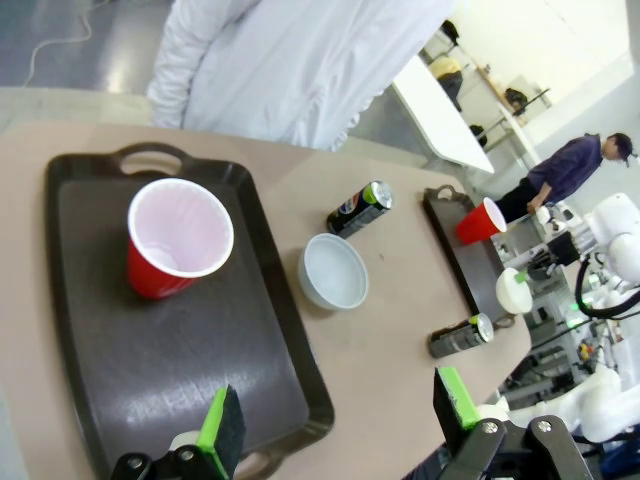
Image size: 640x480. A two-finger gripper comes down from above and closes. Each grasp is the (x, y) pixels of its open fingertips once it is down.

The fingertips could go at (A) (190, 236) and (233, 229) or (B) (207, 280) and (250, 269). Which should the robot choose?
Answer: A

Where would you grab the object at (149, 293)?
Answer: [[109, 262], [159, 258]]

